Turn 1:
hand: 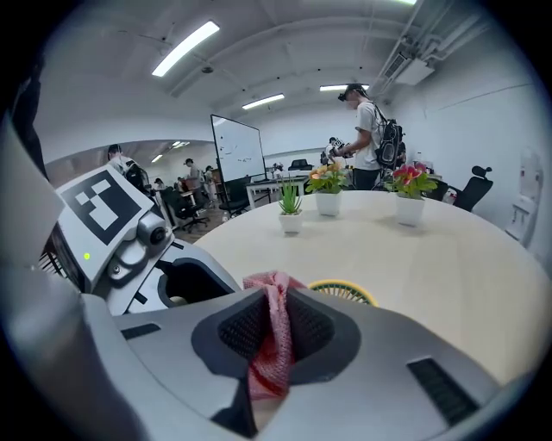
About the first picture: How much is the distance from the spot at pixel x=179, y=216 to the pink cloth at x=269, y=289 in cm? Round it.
341
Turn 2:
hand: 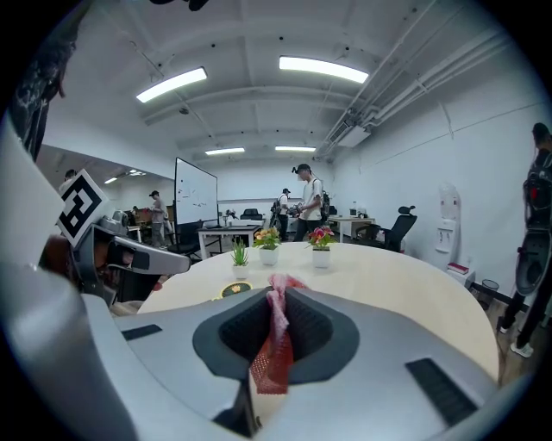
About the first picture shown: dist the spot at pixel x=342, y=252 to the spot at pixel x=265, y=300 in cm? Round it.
17
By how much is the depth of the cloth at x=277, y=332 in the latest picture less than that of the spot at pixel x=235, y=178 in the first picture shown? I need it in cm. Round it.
183
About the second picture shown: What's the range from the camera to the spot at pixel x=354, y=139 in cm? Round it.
307
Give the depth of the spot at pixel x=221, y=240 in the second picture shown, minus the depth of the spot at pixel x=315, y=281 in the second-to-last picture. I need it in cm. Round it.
276
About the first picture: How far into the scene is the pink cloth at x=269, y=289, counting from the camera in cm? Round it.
10
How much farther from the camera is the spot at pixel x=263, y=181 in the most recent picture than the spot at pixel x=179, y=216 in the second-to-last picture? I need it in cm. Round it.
245
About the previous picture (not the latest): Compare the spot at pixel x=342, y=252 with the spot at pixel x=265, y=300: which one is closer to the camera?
spot at pixel x=265, y=300
